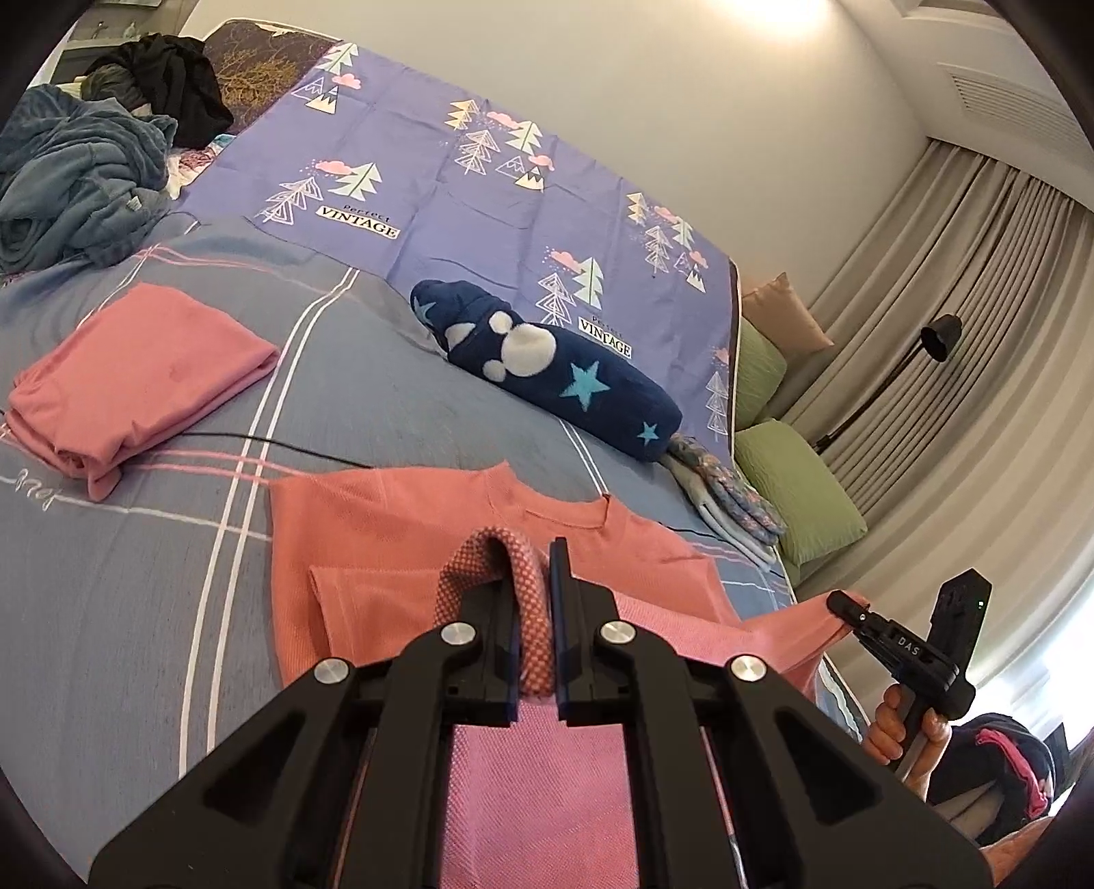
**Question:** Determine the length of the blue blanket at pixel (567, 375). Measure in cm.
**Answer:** 35.8

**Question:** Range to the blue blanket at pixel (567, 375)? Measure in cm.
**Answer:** 47.8

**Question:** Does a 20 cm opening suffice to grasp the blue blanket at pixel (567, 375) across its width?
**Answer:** yep

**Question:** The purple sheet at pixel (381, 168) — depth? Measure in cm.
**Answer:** 73.5

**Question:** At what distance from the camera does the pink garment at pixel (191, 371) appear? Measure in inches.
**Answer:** 8.8

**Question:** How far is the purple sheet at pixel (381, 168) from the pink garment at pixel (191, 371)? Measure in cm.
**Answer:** 76.2

